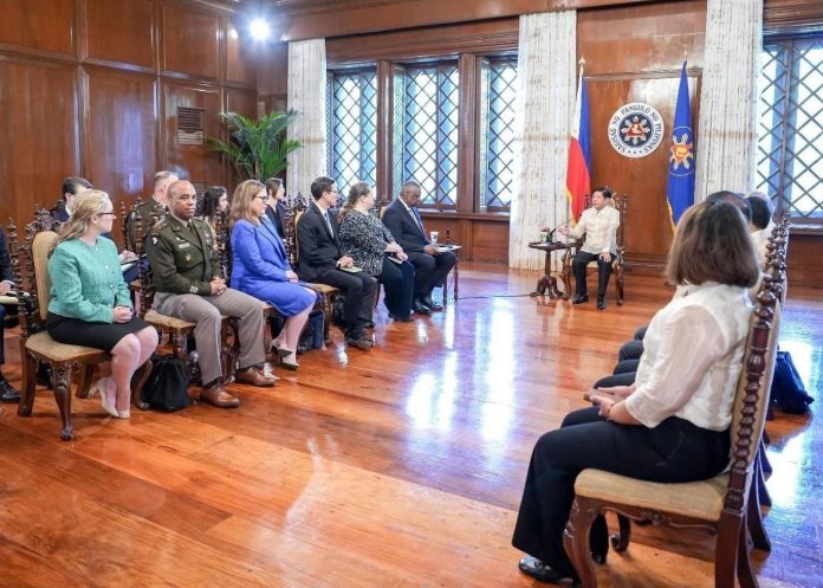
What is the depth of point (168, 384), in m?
3.590
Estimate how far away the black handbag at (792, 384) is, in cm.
352.7
